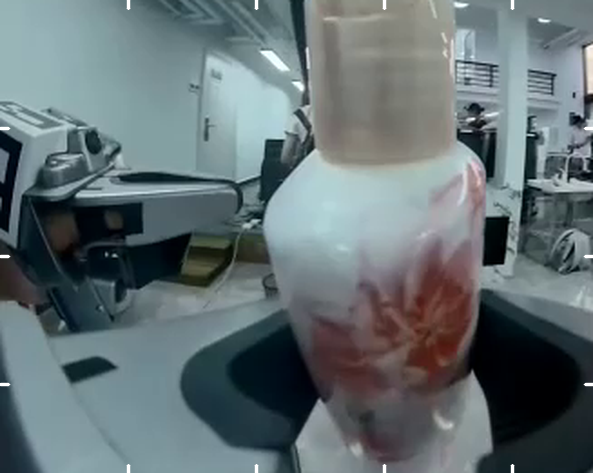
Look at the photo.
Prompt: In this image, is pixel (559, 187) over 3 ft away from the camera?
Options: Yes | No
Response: Yes

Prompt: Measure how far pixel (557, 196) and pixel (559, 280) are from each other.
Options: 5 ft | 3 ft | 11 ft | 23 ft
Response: 3 ft

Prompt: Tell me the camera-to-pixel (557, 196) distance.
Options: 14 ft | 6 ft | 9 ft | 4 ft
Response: 6 ft

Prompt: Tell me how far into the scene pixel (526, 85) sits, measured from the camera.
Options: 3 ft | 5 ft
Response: 5 ft

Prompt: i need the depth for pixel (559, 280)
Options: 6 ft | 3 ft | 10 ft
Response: 6 ft

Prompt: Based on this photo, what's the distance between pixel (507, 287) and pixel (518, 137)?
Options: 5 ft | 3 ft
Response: 5 ft

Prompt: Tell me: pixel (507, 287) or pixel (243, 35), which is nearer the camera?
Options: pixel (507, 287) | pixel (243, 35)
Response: pixel (507, 287)

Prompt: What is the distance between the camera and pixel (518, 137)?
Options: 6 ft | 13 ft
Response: 6 ft

